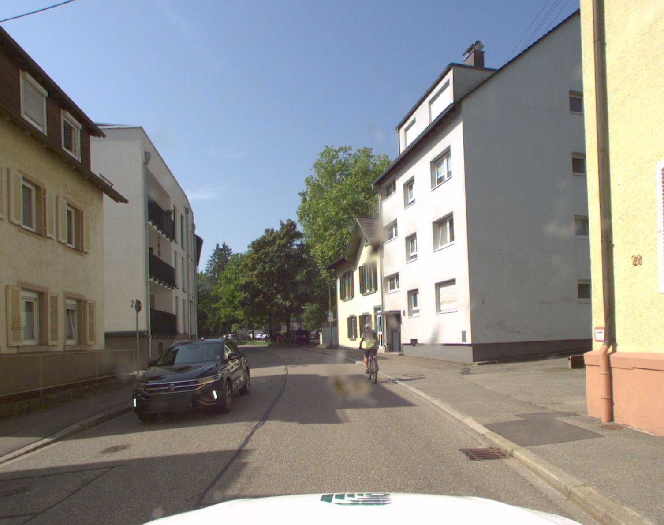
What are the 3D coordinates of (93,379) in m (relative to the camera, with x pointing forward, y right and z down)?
(12.18, -6.81, 3.33)

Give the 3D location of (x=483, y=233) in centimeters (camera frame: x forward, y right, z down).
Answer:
(1748, 620, -110)

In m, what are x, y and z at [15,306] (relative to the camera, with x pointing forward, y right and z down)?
(10.70, -7.66, 1.11)

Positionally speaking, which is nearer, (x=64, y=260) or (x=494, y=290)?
(x=64, y=260)

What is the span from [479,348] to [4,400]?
590 inches

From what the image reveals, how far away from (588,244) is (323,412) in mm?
5317

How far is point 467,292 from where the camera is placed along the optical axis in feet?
55.7

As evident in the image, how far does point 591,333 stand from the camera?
247 inches

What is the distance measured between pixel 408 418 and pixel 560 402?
10.1ft

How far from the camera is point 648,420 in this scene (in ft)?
16.1

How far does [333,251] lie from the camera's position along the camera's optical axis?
45.1 metres

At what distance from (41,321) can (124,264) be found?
924cm

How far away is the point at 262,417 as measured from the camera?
751 centimetres

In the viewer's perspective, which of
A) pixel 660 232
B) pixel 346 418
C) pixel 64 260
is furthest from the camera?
pixel 64 260

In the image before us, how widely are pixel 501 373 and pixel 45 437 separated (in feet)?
39.3

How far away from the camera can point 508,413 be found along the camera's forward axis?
22.6 ft

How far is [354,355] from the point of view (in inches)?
987

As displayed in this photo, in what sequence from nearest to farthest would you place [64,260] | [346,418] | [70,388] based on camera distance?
[346,418]
[70,388]
[64,260]

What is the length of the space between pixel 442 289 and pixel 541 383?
350 inches

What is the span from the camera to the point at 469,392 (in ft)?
31.2

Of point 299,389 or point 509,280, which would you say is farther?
point 509,280

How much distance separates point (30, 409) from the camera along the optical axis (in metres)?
9.16

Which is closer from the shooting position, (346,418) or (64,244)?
(346,418)
